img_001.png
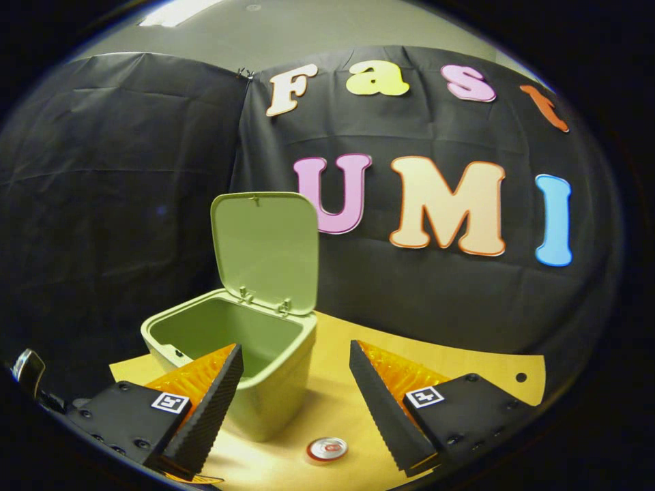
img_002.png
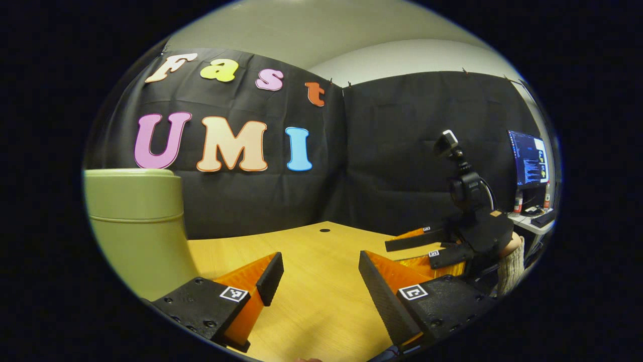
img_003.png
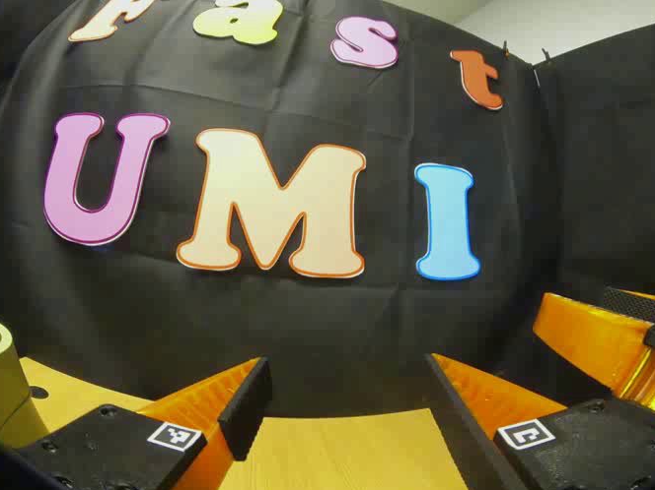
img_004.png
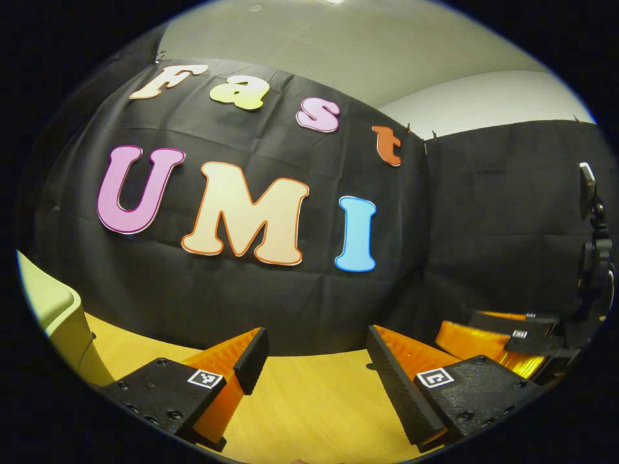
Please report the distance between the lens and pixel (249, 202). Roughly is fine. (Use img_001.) 0.25 meters
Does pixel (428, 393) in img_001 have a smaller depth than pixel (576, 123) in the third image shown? yes
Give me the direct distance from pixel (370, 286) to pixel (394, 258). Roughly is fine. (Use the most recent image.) 0.16 meters
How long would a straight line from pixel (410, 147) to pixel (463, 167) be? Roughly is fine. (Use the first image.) 0.17 meters
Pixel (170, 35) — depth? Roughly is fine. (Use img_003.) 0.51 meters
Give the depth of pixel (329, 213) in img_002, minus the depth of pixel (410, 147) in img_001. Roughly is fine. 0.42 meters
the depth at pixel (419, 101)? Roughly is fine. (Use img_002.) 0.78 meters
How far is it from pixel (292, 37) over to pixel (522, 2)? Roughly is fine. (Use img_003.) 1.52 meters
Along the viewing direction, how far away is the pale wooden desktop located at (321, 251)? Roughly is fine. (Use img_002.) 0.51 meters
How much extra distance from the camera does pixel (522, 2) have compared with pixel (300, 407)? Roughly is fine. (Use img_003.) 0.40 meters
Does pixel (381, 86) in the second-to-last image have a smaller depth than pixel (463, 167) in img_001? no
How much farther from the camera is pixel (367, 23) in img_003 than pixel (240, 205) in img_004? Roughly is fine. 0.11 meters
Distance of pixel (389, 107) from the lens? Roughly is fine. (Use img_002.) 0.92 meters
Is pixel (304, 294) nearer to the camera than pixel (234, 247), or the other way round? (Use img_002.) pixel (304, 294)
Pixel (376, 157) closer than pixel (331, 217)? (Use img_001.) yes
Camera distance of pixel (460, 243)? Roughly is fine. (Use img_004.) 0.67 meters
